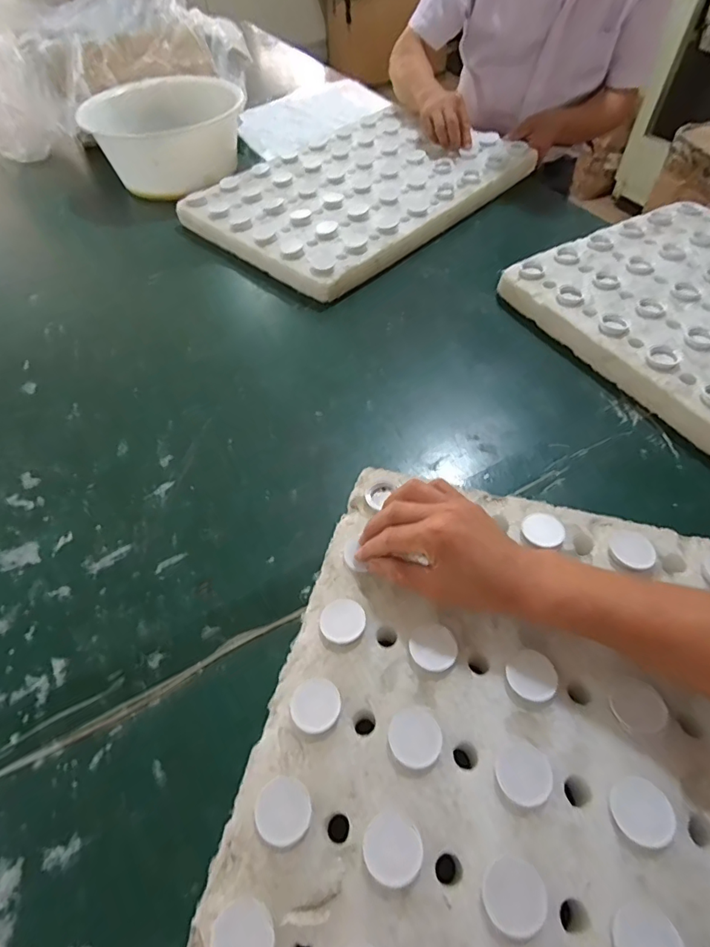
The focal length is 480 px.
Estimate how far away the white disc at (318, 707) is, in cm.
33.4
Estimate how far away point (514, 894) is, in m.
0.269
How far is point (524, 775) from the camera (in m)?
0.305
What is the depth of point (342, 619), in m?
0.365
